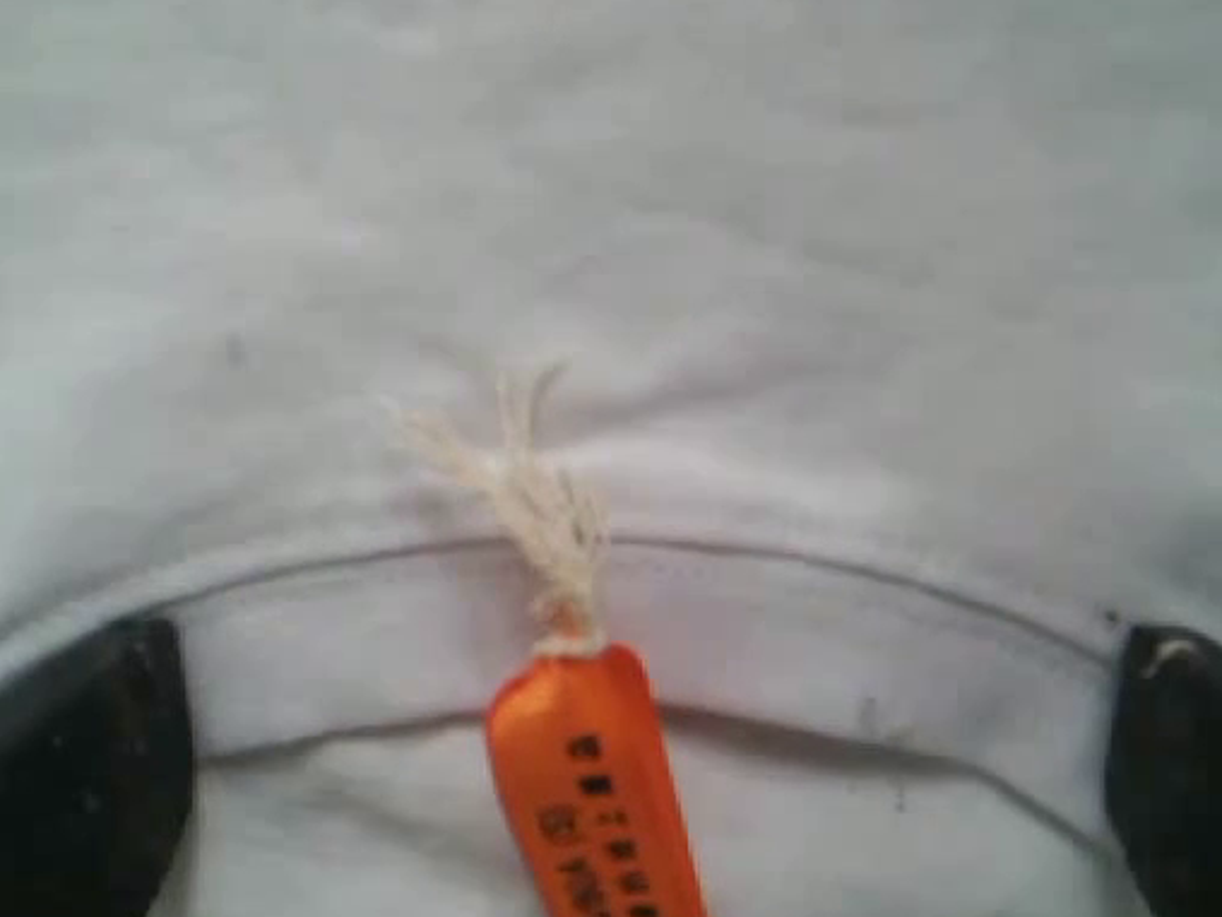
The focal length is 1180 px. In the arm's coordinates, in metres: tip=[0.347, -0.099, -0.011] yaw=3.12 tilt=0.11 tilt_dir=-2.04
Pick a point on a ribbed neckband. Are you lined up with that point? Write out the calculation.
Ribbed neckband: at (840, 639)
Where the gripper would land: (661, 710)
Gap right in the image ≈ 0.018 m
Gap up in the image ≈ 0.007 m
Image right, in the arm's axes = (cos(yaw), sin(yaw)) = (cos(3.12), sin(3.12)) = (-1.000, 0.022)
Image up, in the arm's axes = (-sin(yaw), cos(yaw)) = (-0.022, -1.000)
Move = gap right · image right + gap up · image up = 0.018 · (-1.000, 0.022) + 0.007 · (-0.022, -1.000) = (-0.018, -0.007) m
Target = tip + move = (0.347, -0.099) + (-0.018, -0.007) = (0.329, -0.106) m
Distance to move = √((-0.018)² + (-0.007)²) = 0.019 m
Lined up (within 0.02 m)? 0.019 < 0.02, so yes
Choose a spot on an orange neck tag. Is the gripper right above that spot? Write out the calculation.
Orange neck tag: at (600, 821)
Where the gripper would land: (661, 710)
Gap right in the image ≈ -0.007 m
Gap up in the image ≈ 0.001 m
Image right, in the arm's axes = (cos(yaw), sin(yaw)) = (cos(3.12), sin(3.12)) = (-1.000, 0.022)
Image up, in the arm's axes = (-sin(yaw), cos(yaw)) = (-0.022, -1.000)
Move = gap right · image right + gap up · image up = -0.007 · (-1.000, 0.022) + 0.001 · (-0.022, -1.000) = (0.007, -0.001) m
Target = tip + move = (0.347, -0.099) + (0.007, -0.001) = (0.354, -0.100) m
Distance to move = √(0.007² + (-0.001)²) = 0.007 m
Lined up (within 0.02 m)? 0.007 < 0.02, so yes
